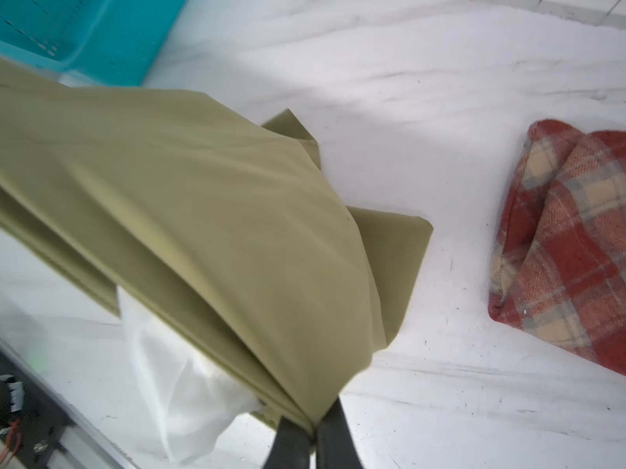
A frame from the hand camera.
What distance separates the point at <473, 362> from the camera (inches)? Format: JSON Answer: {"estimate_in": 10.9}
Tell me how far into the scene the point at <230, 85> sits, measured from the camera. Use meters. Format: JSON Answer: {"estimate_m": 0.399}
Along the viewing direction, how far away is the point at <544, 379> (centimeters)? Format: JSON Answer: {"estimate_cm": 26.2}
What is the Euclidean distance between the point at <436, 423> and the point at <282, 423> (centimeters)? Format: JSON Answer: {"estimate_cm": 27.8}
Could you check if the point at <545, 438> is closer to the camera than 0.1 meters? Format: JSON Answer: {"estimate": false}
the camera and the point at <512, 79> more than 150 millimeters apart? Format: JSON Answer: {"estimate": true}
